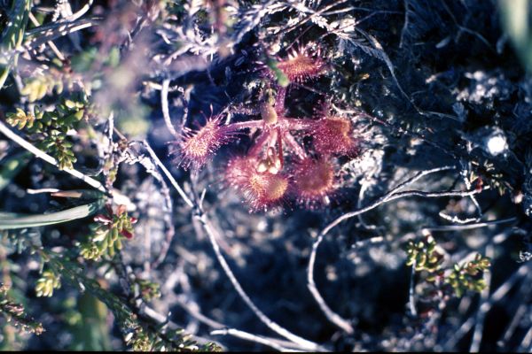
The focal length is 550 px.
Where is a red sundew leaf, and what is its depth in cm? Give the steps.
Pixel: (256, 184)
Opposite edges: (228, 165), (283, 200)
Size in the image = √((283 − 228)² + (200 − 165)²) = 65 px
True size ≈ 1.4 cm
Distance from the camera = focal length × true size / size in the image = 550 × 1.4 / 65 = 11.8 cm
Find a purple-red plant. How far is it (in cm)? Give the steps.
Pixel: (279, 147)
Opposite edges: (183, 166), (352, 126)
Size in the image = √((352 − 183)² + (166 − 126)²) = 174 px
True size ≈ 3.6 cm
Distance from the camera = focal length × true size / size in the image = 550 × 3.6 / 174 = 11.4 cm
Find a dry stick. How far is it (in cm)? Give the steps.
Pixel: (226, 266)
Opposite edges: (144, 141), (306, 350)
Size in the image = √((306 − 144)² + (350 − 141)²) = 264 px
True size ≈ 6.2 cm
Distance from the camera = focal length × true size / size in the image = 550 × 6.2 / 264 = 12.9 cm
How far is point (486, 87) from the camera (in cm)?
9.6
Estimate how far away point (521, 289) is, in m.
0.148
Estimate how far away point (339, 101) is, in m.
0.111
